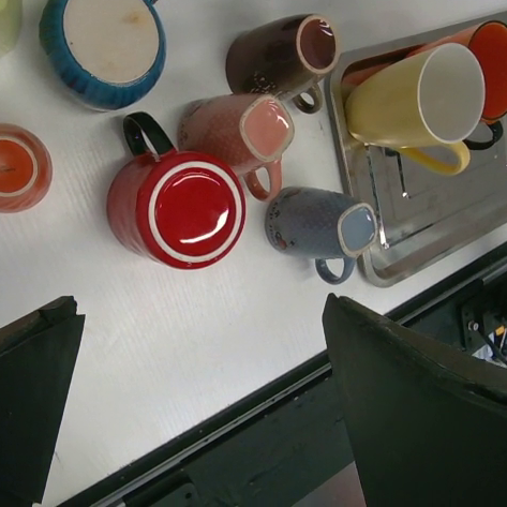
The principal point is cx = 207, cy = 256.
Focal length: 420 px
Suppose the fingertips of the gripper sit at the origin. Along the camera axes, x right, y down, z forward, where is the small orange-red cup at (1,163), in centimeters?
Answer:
(-12.7, -7.5, 11.2)
